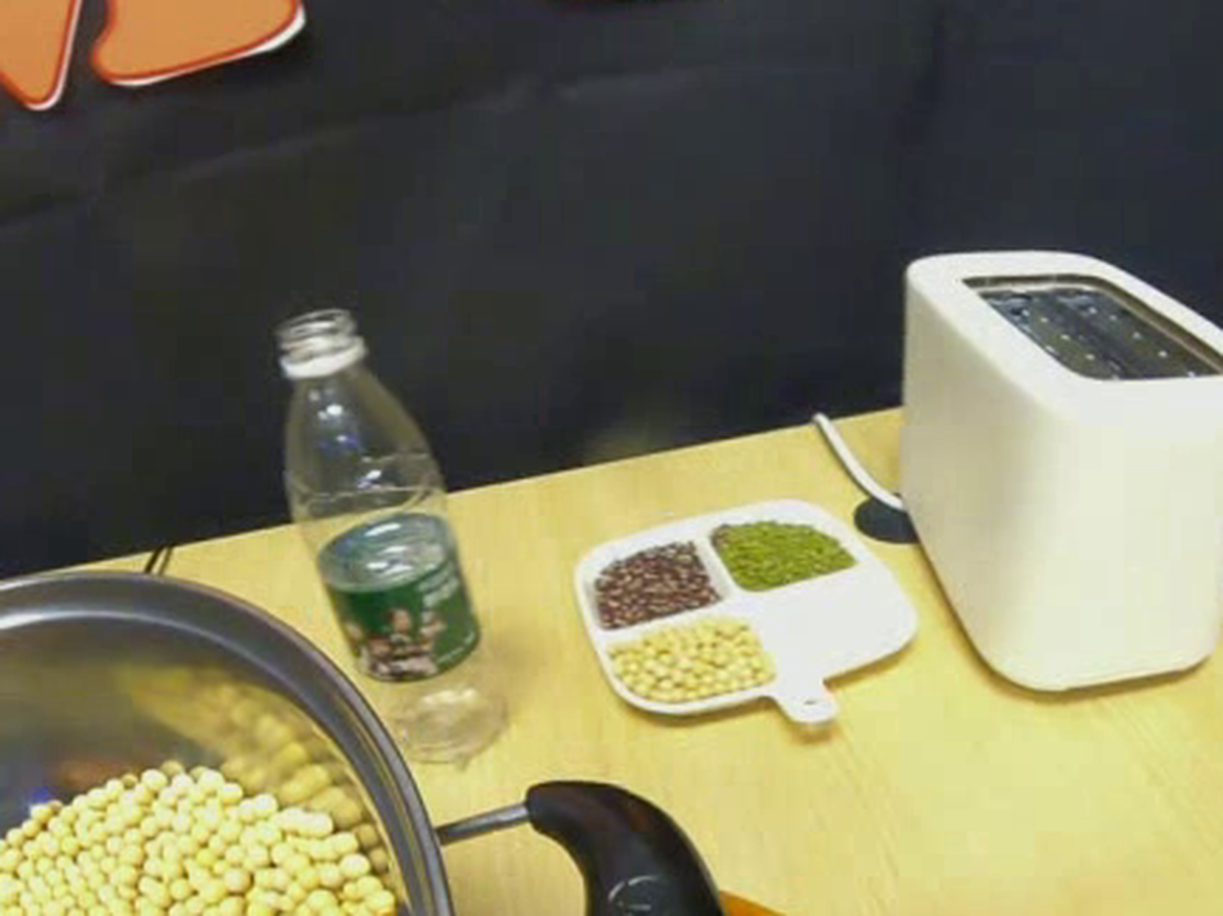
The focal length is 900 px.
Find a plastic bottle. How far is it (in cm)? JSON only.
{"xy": [370, 503], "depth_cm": 33.5}
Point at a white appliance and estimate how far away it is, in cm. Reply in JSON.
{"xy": [1094, 404], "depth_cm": 28.1}
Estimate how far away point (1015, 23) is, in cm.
52.5
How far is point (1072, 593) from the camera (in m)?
0.317
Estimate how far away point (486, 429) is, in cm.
70.0
